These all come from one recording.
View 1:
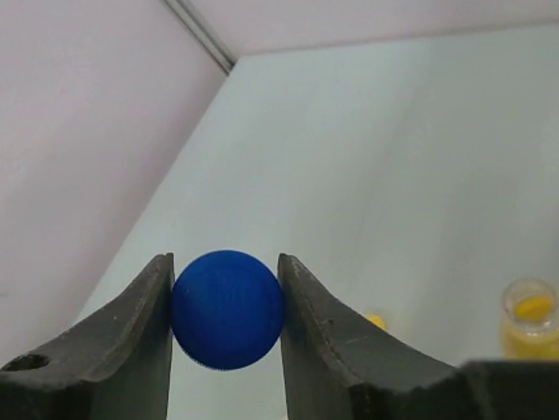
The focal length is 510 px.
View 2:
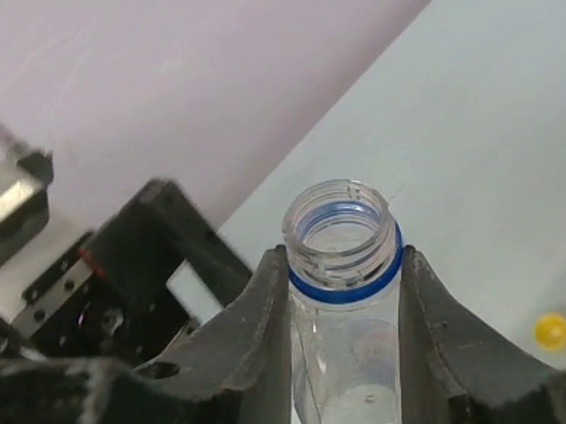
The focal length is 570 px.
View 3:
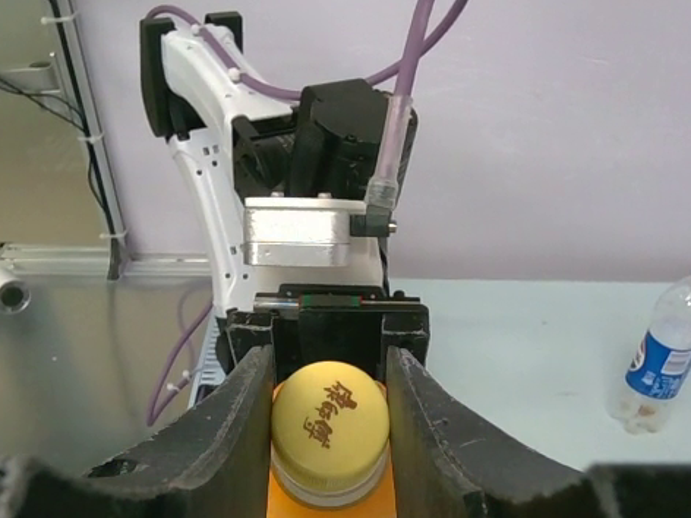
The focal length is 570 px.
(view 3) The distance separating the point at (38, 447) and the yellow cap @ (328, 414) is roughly 63.8 cm.
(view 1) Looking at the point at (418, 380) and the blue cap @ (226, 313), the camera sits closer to the point at (418, 380).
